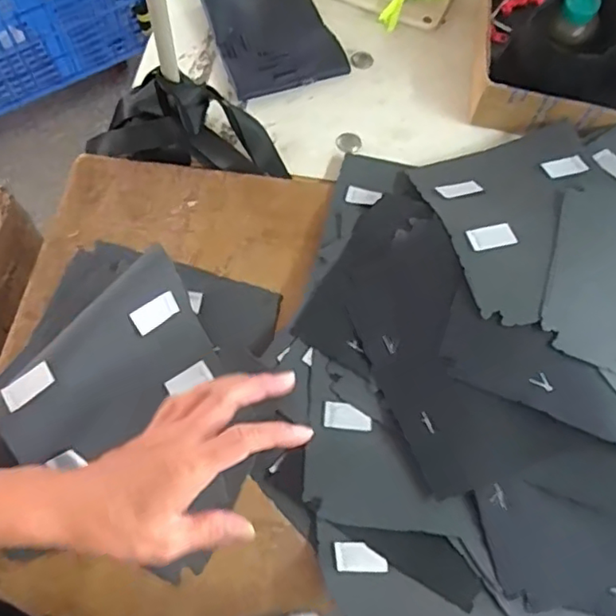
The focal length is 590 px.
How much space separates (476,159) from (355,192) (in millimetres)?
124

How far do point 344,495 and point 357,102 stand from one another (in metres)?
0.391

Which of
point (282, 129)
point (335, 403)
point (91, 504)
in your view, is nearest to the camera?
point (91, 504)

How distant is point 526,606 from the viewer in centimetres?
43.7

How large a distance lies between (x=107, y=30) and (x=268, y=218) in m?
1.240

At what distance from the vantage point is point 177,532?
0.330 metres

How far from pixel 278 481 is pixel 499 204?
0.980 feet

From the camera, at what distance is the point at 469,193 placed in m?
0.533

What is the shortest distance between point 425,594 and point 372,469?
0.292 ft

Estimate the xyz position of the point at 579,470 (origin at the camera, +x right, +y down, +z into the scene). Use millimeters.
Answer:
(198, 118, 450)

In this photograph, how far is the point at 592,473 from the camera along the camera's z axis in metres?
0.450

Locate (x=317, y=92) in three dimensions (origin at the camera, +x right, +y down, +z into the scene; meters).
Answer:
(0.010, -0.233, 0.621)

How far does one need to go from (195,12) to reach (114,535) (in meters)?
0.571

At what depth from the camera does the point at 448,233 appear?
49.9 cm

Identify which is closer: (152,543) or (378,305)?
(152,543)

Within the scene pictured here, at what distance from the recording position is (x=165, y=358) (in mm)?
470

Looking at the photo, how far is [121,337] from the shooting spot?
0.452 m

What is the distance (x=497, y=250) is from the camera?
0.484 meters

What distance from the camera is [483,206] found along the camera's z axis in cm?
51.7

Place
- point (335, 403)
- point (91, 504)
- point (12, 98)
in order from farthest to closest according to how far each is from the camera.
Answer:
point (12, 98) > point (335, 403) > point (91, 504)

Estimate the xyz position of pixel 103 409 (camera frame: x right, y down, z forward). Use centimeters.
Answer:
(-15.9, 7.9, 45.6)

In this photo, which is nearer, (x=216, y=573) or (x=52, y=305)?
(x=216, y=573)

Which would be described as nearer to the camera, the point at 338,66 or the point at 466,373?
the point at 466,373
